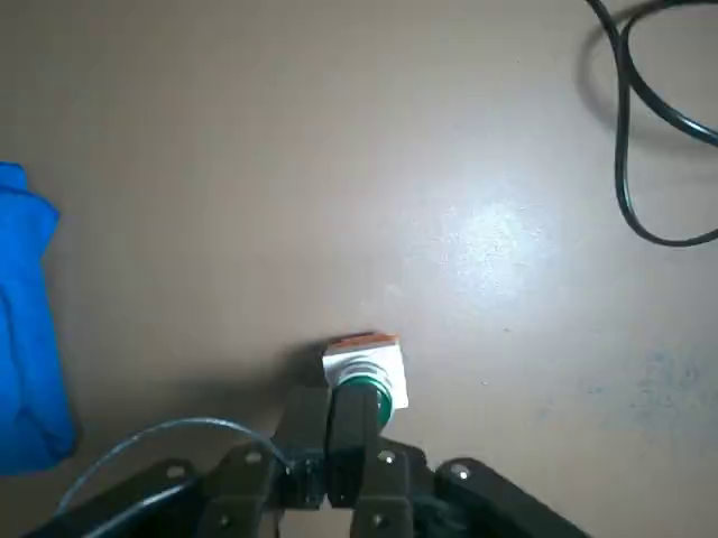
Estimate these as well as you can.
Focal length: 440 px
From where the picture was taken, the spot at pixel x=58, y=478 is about 26.4 centimetres away.
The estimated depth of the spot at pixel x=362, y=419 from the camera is 12.5 centimetres.
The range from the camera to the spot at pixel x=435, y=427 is 25.2 centimetres.
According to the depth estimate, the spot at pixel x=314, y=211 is 24.3 centimetres from the camera.
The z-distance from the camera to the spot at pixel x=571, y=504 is 25.3 centimetres.
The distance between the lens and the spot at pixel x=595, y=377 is 24.5 centimetres.
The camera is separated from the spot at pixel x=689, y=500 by 25.0 centimetres.
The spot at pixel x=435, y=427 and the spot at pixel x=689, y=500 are 15.2 centimetres apart.
